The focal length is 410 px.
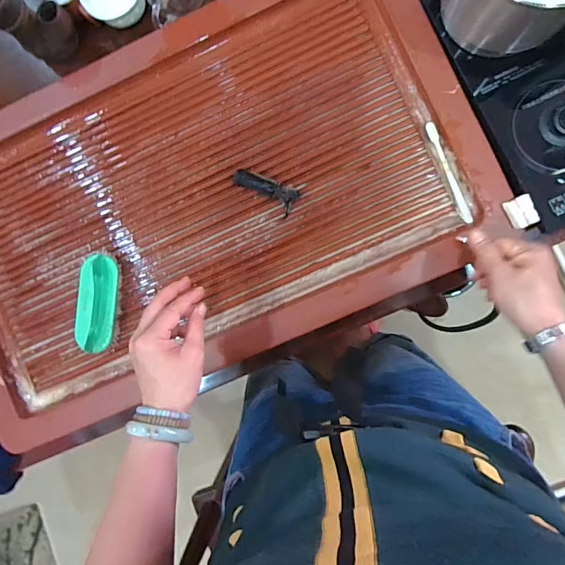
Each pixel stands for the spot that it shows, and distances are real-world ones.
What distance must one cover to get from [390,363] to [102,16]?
27.52 inches

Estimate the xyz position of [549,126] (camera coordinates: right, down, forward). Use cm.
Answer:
(33.7, -19.8, 49.7)

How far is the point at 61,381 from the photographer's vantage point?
60.0cm

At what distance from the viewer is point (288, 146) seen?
0.548 meters

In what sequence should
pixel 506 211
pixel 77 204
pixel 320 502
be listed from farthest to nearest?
pixel 77 204 → pixel 506 211 → pixel 320 502

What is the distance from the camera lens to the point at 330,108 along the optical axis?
0.535m

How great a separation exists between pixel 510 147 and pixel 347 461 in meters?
0.437

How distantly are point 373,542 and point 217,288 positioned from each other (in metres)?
0.387

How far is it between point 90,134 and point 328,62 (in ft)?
1.157

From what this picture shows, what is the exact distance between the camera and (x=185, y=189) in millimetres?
564

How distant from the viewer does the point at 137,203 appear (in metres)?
0.559

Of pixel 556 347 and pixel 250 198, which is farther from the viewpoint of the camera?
pixel 250 198

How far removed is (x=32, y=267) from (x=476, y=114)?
0.651 meters

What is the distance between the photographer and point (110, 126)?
55.5 cm

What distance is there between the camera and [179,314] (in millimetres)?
432

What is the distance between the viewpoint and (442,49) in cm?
50.8

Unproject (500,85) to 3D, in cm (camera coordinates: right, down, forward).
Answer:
(28.1, -25.6, 50.3)

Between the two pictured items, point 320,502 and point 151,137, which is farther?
point 151,137

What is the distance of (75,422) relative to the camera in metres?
0.598

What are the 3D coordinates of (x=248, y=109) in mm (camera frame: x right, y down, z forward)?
(-49, -245, 548)

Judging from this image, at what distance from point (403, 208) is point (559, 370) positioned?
10.13 inches

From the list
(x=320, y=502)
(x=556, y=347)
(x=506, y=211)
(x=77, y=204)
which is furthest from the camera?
(x=77, y=204)
